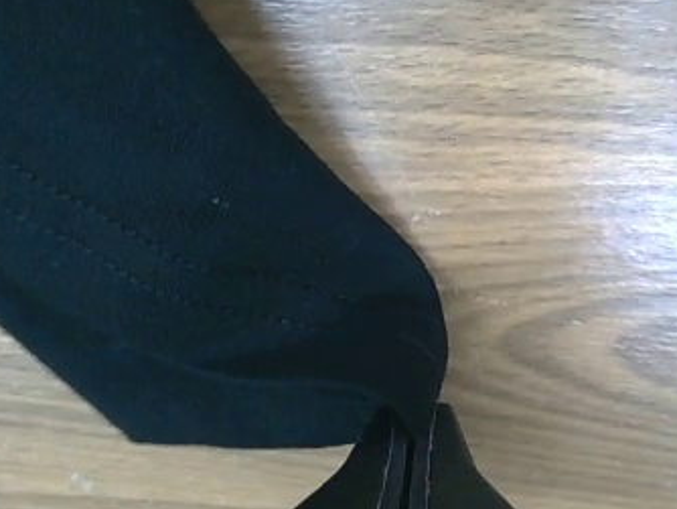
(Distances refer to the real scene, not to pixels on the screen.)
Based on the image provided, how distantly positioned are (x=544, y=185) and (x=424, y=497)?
0.203 ft

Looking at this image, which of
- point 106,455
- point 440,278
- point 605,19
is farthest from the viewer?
point 106,455

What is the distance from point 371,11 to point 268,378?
0.233ft

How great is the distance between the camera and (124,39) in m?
0.14

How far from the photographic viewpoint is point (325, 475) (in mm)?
163

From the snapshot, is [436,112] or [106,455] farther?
[106,455]

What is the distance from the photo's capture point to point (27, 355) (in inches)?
6.52

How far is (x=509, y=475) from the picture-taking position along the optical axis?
0.508ft

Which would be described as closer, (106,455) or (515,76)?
(515,76)

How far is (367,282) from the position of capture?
0.15 metres

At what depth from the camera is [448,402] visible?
0.497ft

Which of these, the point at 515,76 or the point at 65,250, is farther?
the point at 65,250

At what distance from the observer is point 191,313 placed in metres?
0.15

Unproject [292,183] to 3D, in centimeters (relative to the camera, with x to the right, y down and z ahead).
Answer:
(-0.8, -1.2, 14.3)

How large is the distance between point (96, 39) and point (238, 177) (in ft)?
0.10

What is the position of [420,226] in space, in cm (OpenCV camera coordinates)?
(1.5, -0.5, 14.1)

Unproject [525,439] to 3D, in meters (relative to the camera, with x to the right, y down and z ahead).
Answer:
(0.037, 0.036, 0.151)

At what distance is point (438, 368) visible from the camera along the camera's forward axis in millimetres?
148

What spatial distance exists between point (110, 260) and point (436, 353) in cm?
6.3

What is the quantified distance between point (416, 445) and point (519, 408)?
0.04m

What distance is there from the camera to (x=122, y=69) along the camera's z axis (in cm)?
14.0

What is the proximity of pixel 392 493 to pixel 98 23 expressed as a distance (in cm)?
8.9

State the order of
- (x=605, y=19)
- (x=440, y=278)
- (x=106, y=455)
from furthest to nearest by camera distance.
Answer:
(x=106, y=455)
(x=440, y=278)
(x=605, y=19)
